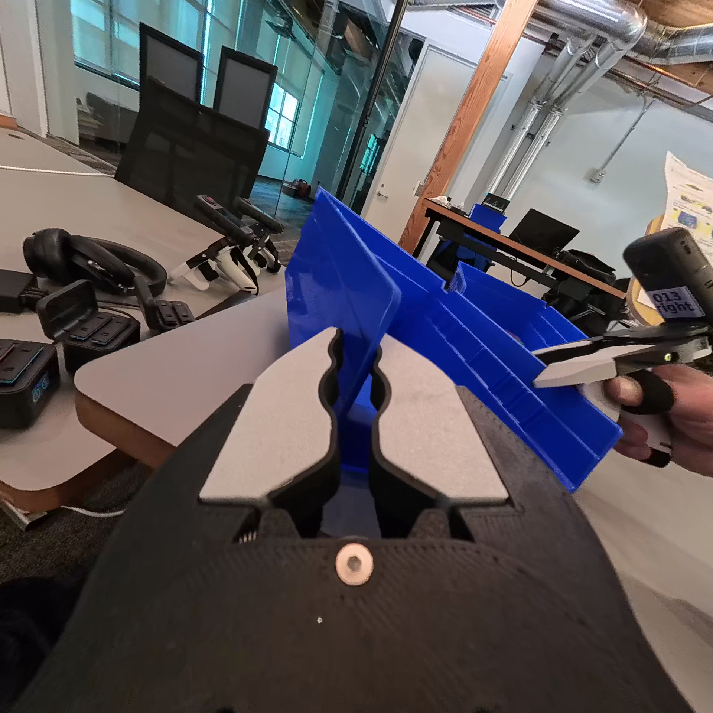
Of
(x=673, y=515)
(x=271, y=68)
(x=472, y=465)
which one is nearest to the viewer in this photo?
(x=472, y=465)

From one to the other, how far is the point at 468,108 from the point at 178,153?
2.344m

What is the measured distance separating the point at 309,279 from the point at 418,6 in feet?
14.380

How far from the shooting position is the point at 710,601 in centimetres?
24.1

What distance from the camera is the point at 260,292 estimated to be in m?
0.698

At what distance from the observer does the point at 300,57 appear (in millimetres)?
4700

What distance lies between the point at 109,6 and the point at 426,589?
6.037 m

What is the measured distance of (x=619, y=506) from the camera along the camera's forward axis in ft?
0.995

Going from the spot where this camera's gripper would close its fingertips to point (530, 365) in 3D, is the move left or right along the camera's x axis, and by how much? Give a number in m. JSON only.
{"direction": "right", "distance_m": 0.160}

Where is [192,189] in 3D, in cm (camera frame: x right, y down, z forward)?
(-51.8, -52.9, 94.5)

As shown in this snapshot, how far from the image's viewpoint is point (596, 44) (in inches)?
96.92

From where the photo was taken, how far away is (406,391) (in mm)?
91

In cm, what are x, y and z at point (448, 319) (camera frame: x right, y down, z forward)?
(11.4, -4.6, 37.1)

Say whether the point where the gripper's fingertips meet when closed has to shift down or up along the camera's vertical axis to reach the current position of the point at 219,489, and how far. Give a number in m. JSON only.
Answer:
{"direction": "down", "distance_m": 0.039}

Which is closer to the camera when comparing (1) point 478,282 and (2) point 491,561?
(2) point 491,561

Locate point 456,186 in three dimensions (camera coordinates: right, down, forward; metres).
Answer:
(1.226, -2.073, 3.650)

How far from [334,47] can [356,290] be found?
575.6 centimetres

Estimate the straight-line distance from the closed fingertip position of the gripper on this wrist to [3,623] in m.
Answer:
0.773

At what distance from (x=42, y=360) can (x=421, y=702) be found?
39.9 cm

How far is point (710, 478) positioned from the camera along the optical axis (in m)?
0.456

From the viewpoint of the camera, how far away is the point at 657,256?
0.249 m

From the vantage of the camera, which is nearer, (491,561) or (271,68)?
(491,561)

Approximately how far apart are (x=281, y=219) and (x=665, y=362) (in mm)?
4864

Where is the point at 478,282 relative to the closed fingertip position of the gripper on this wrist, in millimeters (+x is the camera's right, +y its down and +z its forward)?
(269, -154, 519)

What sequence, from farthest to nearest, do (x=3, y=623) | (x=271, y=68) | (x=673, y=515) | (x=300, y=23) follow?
(x=300, y=23) → (x=271, y=68) → (x=3, y=623) → (x=673, y=515)

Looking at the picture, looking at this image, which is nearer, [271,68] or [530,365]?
[530,365]

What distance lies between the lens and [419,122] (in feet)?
11.693
